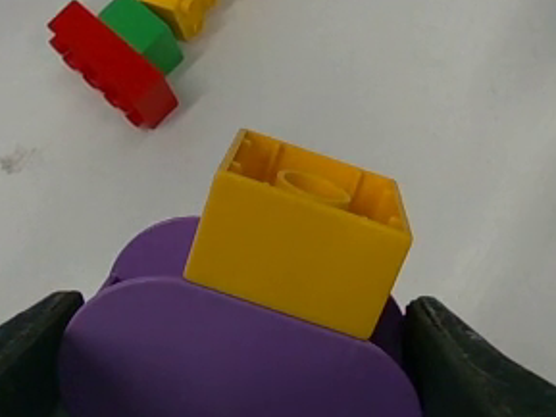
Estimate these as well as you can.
- what is distance of the surface at (526, 160) to the camera
Measure in inches. Round it.
- 13 inches
- what is distance of the surface at (214, 185) to the camera
Measure in inches. Round it.
- 4 inches
- what is distance of the surface at (404, 250) to the camera
Measure in inches. Round it.
- 4 inches
- what is distance of the surface at (12, 104) to the camera
Measure in inches. Round it.
- 15 inches
- what is distance of the surface at (481, 266) to the camera
Measure in inches. Round it.
- 13 inches
- what is distance of the surface at (539, 139) to the camera
Measure in inches. Round it.
- 13 inches
- Give me the range from the camera to the surface at (360, 289). Measure in inches. Round it.
- 4 inches
